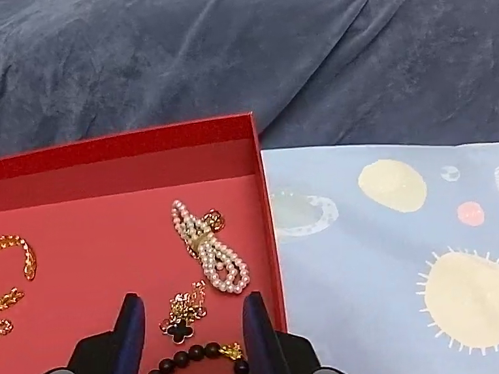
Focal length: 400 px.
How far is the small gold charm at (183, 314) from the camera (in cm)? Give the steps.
True size ≈ 3.4 cm
Opposite edges: (170, 336), (203, 282)
Apparent size = √((203 - 170)² + (336 - 282)²) = 63 px
Depth = focal length · true size / apparent size = 400 · 3.4 / 63 = 21.6 cm
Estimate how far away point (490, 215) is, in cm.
20.3
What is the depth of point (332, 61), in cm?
60.5
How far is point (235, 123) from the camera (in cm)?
23.4
